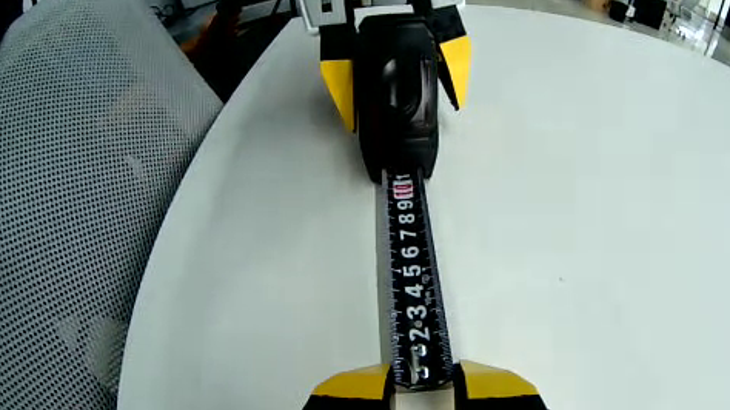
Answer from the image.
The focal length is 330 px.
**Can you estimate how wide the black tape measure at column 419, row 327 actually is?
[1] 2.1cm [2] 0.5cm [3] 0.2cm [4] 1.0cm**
[1]

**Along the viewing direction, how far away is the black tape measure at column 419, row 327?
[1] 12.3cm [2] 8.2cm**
[1]

